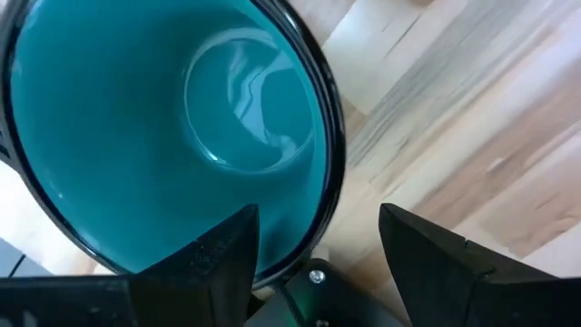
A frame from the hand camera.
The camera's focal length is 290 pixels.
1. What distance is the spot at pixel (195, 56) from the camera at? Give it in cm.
I'd estimate 15.6 cm.
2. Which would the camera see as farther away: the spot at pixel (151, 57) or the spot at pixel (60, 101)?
The more distant is the spot at pixel (151, 57).
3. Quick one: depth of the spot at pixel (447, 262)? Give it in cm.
Roughly 6.7 cm from the viewpoint.
